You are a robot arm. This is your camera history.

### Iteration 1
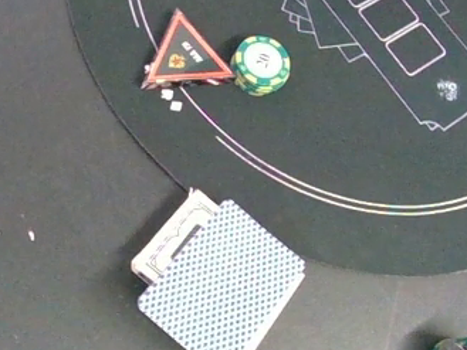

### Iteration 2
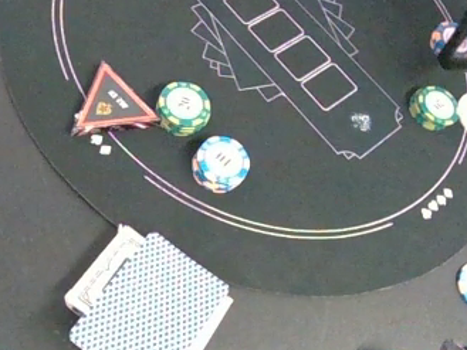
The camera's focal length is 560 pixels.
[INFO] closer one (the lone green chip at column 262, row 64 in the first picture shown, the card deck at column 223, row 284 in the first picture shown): the card deck
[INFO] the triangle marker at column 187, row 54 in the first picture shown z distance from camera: 39.6 cm
